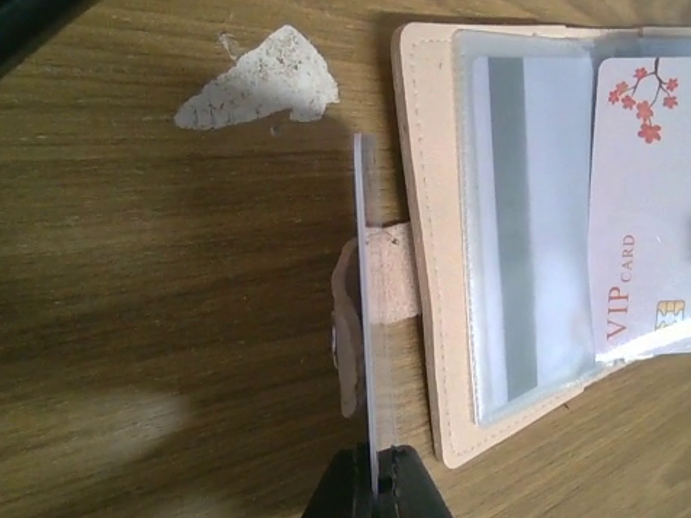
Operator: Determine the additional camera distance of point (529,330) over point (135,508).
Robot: 0.047 m.
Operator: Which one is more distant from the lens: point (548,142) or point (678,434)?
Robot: Point (678,434).
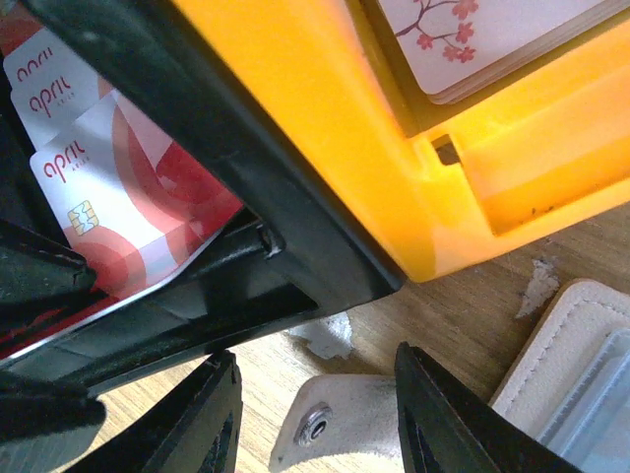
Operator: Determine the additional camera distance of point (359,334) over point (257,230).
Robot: 0.043 m.
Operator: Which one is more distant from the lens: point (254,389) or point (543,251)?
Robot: Point (254,389).
